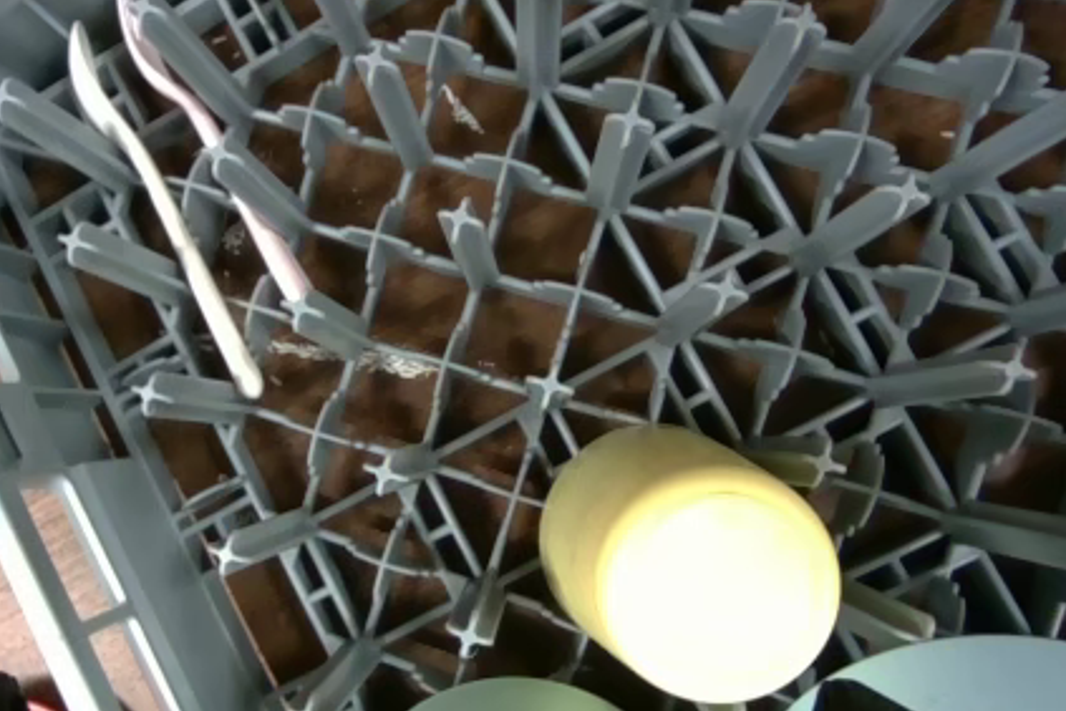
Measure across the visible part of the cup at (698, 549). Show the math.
Real span: about 5.8 cm
Endpoints: (623, 662), (754, 465)
Span in pixels = sqrt((754 - 623)^2 + (662 - 465)^2) = 237 px
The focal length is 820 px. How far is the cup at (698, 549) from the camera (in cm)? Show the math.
Depth = focal length * real span / span in pixels = 820 * 5.8 / 237 = 20.1 cm
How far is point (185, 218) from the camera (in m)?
0.306
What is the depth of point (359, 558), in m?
0.315
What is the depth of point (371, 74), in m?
0.248
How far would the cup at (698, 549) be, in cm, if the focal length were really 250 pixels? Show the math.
Depth = focal length * real span / span in pixels = 250 * 5.8 / 237 = 6.1 cm
